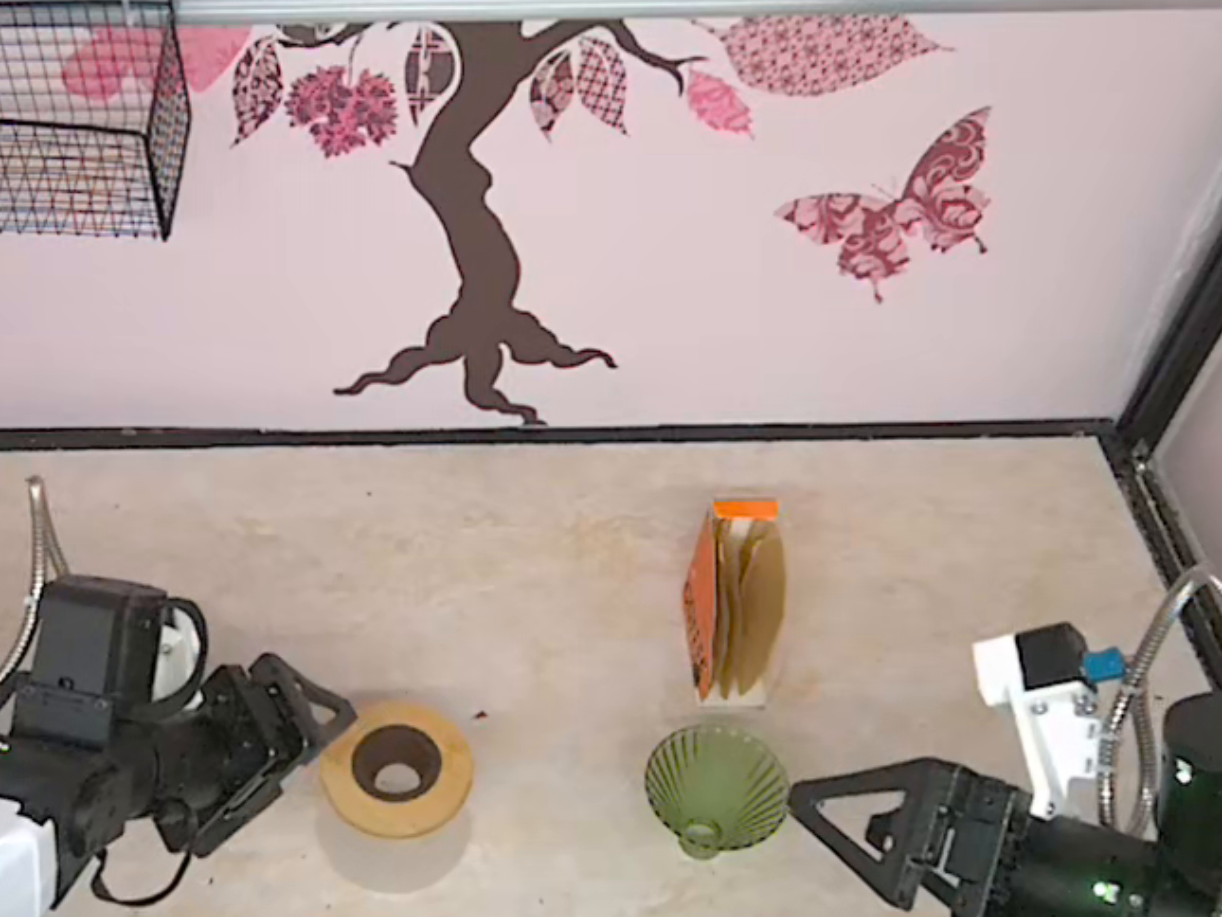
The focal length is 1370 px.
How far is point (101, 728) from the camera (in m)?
0.666
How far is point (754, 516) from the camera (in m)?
1.047
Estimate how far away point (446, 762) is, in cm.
90.7
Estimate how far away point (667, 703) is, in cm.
105.3
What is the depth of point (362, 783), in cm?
89.9
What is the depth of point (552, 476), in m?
1.216
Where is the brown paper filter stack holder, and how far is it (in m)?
(737, 563), 1.045 m
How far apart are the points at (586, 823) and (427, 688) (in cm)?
16.4
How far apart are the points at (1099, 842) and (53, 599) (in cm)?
49.0
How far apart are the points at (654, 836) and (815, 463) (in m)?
0.455
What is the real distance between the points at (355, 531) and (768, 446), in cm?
38.1
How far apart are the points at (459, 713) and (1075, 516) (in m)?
0.572
